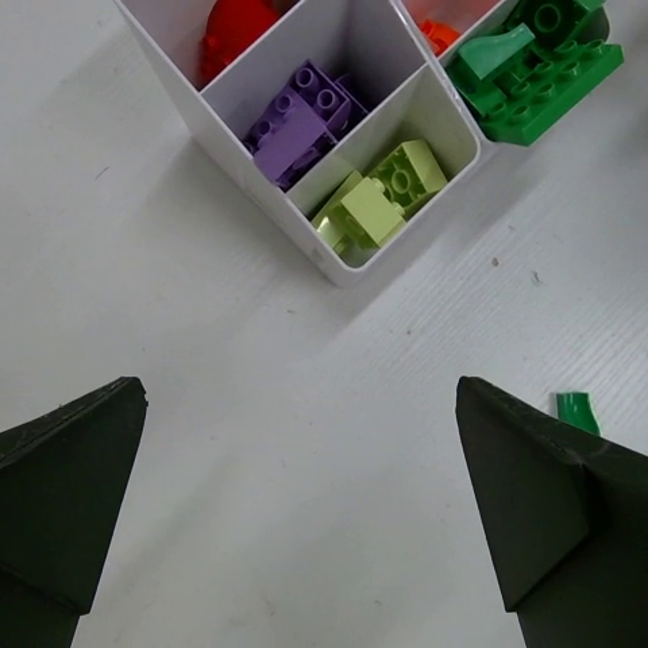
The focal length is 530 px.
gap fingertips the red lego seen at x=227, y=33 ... 19.6 cm
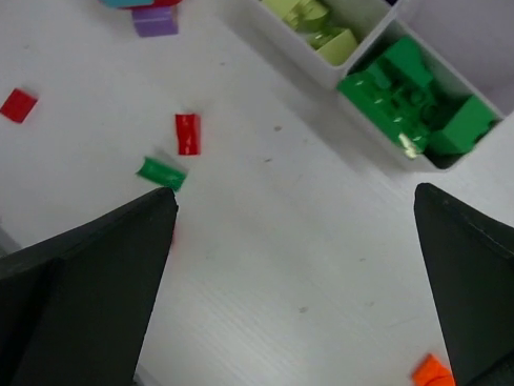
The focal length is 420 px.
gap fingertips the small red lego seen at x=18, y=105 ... 29.5 cm
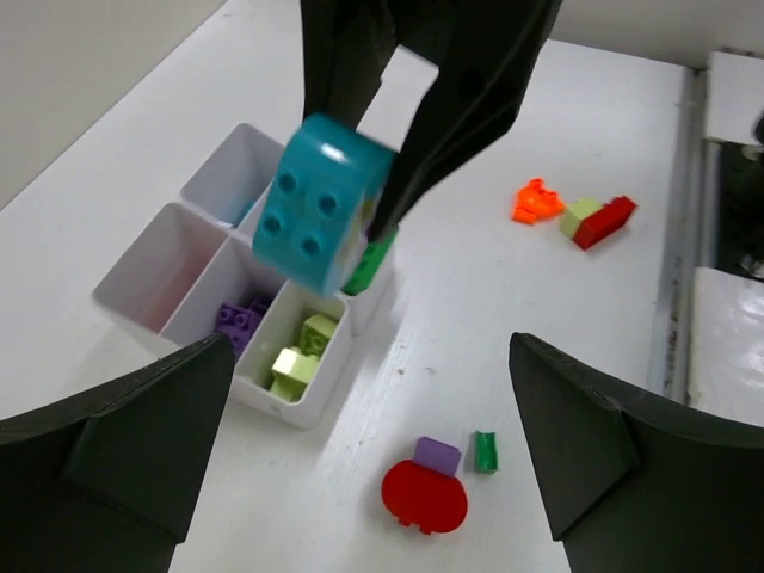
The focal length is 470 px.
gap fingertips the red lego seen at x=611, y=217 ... 40.7 cm
